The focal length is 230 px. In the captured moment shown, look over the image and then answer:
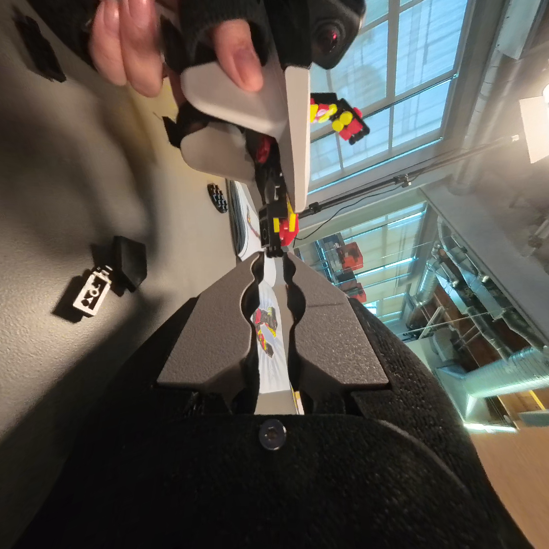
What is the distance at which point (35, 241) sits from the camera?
0.251 feet

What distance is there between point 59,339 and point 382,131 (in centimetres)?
373.8

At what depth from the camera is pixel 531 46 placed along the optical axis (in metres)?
1.718

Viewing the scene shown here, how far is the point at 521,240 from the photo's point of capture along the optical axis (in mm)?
2446

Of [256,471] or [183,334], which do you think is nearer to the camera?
[256,471]

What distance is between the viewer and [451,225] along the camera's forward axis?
2.863 meters

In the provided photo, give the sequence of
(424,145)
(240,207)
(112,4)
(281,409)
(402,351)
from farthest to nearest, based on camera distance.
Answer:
(424,145), (240,207), (281,409), (112,4), (402,351)

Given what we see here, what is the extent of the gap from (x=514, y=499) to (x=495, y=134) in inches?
129.45

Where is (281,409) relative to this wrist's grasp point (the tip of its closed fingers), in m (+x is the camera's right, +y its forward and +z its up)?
(0.007, 0.078, -0.149)

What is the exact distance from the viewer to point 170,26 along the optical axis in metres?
0.107

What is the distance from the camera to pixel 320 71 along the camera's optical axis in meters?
2.380

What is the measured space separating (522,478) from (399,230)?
194.36 inches

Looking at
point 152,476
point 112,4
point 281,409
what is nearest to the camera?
point 152,476

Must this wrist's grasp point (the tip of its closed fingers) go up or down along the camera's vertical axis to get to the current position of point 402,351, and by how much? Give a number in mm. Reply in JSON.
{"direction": "down", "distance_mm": 38}

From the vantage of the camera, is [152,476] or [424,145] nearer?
[152,476]

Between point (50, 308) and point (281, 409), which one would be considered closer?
point (50, 308)

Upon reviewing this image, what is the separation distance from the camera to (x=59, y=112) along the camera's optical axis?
0.329 feet

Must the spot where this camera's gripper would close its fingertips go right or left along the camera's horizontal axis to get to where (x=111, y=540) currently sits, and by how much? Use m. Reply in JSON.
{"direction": "left", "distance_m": 0.026}

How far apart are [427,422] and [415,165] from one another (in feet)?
13.424

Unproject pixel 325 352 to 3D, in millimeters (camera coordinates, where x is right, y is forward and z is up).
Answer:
(16, 73, -25)

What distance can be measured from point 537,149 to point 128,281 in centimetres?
104.1

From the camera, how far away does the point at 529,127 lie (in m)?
0.646

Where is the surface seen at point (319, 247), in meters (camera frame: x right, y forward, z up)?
(0.862, 4.438, 0.521)

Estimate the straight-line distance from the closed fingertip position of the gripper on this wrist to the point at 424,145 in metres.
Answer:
3.997

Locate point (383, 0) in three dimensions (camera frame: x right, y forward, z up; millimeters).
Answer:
(964, 2030, 2412)

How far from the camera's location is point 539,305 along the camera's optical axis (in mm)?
2143

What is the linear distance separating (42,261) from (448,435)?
5.00 inches
